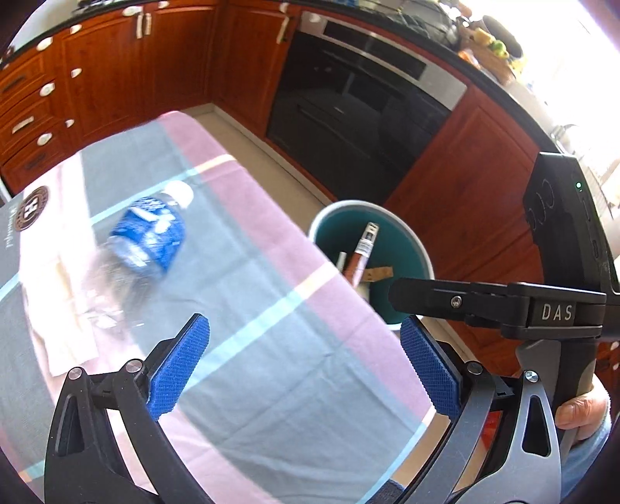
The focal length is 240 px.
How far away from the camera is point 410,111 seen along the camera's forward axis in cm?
51.0

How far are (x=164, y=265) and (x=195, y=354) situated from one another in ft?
0.361

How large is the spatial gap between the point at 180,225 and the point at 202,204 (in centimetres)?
7.1

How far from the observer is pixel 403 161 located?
0.613 metres

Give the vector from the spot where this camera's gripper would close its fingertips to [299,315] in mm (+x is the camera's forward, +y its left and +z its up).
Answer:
(89, 3, -25)

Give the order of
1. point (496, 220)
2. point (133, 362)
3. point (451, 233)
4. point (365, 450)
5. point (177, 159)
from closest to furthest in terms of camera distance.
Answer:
point (133, 362) < point (365, 450) < point (177, 159) < point (496, 220) < point (451, 233)

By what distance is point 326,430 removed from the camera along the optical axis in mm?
167

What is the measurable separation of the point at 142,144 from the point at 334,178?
0.676m

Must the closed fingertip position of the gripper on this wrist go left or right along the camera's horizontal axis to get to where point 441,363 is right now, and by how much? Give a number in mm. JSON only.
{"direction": "right", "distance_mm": 49}

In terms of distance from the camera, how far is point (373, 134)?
2.070ft

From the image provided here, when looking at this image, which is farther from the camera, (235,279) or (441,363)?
(235,279)

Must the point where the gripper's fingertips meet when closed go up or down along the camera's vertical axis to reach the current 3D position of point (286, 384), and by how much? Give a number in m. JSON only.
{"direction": "down", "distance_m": 0.078}

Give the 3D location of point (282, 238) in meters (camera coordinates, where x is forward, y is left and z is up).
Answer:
(0.260, 0.022, 0.016)

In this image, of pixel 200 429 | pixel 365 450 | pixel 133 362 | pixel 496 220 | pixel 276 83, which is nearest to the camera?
pixel 133 362

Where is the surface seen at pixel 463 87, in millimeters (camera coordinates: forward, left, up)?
(369, -386, 395)

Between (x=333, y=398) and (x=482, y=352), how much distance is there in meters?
0.913

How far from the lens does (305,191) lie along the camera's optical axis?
3.297 ft

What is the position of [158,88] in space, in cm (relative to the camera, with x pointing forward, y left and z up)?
(78.3, 69.4, 78.6)

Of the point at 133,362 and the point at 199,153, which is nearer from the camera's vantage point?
the point at 133,362

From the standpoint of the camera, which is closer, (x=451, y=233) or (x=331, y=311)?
(x=331, y=311)

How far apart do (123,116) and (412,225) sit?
132.8 centimetres

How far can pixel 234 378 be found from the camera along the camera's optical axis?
0.567 ft

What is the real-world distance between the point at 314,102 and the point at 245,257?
70.9 centimetres

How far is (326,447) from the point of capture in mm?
157

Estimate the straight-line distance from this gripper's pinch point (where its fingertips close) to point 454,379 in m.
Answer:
0.088

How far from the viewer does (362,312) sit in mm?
239

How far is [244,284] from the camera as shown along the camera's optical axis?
0.220 metres
